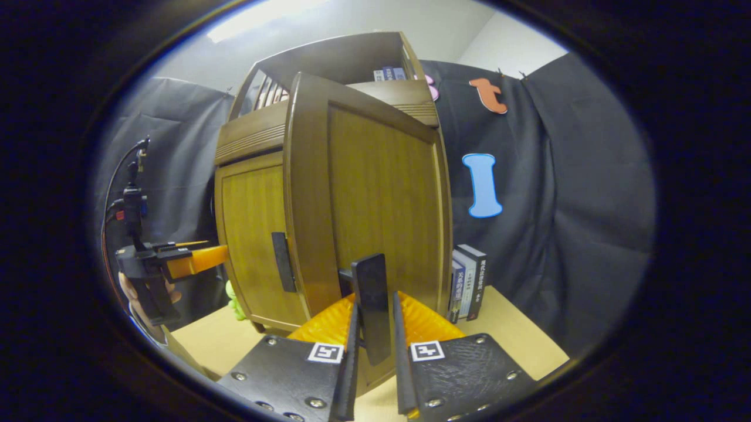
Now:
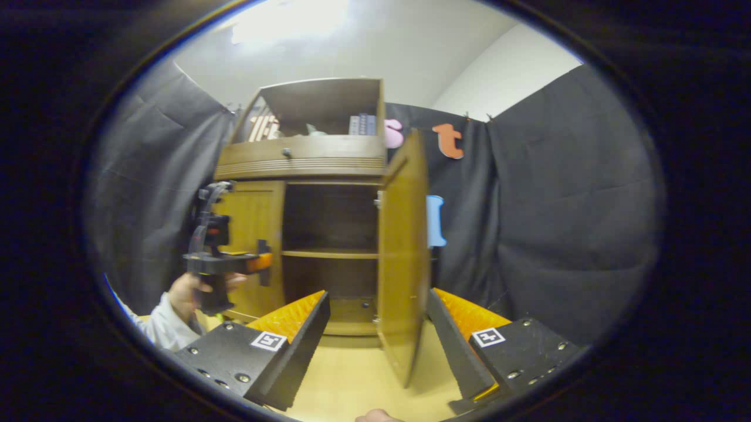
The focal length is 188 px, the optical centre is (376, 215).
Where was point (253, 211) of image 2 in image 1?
[263, 194]
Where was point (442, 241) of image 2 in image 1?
[498, 207]
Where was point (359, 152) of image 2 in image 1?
[395, 99]
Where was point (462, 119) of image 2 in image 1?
[496, 75]
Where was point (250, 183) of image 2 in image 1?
[255, 160]
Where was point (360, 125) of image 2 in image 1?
[386, 78]
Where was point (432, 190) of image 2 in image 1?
[479, 146]
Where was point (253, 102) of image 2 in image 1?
[251, 77]
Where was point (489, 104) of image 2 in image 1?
[518, 59]
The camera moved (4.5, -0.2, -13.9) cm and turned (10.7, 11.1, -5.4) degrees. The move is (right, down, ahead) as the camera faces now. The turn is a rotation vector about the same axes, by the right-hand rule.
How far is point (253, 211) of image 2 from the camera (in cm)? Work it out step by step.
In image 1: (263, 194)
Lens distortion: too large to triangulate
Estimated depth ≈ 42.3 cm
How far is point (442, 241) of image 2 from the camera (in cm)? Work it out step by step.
In image 1: (498, 207)
Lens distortion: too large to triangulate
Estimated depth ≈ 86.8 cm
